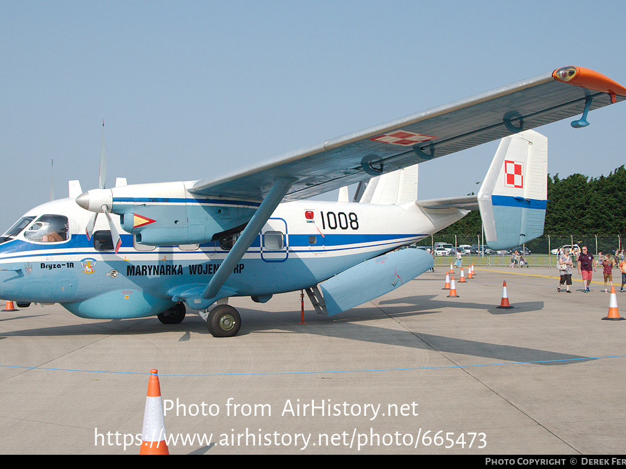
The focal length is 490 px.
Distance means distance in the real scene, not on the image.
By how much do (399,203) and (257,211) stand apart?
6.57 meters

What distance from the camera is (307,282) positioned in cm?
1233

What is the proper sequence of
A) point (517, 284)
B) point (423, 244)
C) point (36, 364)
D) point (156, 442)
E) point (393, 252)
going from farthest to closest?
point (423, 244), point (517, 284), point (393, 252), point (36, 364), point (156, 442)

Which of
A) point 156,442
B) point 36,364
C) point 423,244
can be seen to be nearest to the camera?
point 156,442

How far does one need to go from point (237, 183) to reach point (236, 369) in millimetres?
3636

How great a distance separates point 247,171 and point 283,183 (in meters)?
0.74

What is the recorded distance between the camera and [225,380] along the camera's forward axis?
22.5 feet

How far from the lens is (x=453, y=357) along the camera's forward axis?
830 centimetres

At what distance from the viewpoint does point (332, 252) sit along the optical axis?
41.3 ft

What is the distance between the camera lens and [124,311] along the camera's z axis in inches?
401

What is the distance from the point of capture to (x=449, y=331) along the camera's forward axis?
11.0m

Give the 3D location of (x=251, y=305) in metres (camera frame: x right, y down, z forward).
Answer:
(-2.13, 2.45, 16.83)

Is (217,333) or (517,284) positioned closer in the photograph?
(217,333)

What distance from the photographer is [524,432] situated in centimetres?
489

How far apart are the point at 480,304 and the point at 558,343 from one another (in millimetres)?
6471

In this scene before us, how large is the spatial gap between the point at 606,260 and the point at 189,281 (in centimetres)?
1641

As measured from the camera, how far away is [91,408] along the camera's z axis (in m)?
5.57

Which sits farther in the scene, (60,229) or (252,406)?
(60,229)

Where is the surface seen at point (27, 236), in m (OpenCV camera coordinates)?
(-5.79, 0.04, 9.77)

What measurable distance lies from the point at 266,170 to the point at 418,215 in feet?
20.9

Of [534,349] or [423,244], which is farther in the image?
[423,244]

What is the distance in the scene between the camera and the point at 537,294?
1886 centimetres

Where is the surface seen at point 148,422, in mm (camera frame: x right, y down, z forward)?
(-1284, 1464, 3796)
